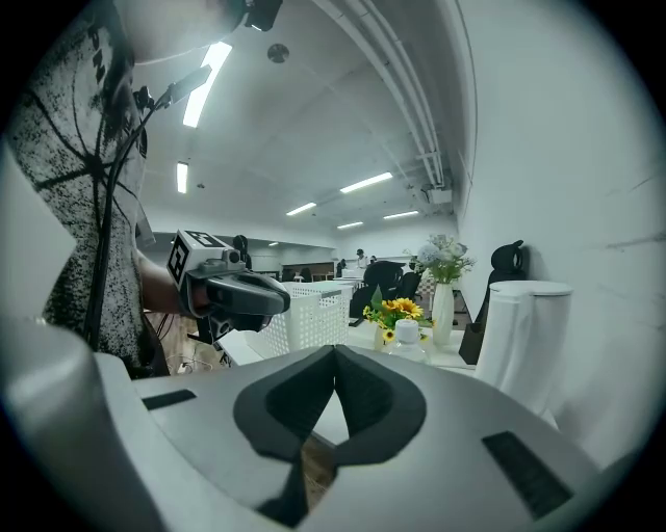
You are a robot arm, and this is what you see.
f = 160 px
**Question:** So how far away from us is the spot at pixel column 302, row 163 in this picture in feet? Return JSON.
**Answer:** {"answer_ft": 11.2}

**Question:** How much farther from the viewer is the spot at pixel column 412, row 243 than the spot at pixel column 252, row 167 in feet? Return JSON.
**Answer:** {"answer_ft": 7.5}

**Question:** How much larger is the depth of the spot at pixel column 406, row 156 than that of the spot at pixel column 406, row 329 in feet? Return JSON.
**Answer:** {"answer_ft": 9.0}

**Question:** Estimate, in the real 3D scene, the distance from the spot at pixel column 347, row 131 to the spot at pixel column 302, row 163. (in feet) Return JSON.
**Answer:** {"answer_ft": 4.6}

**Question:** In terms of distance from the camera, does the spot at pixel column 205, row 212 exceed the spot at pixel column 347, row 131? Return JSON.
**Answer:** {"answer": true}

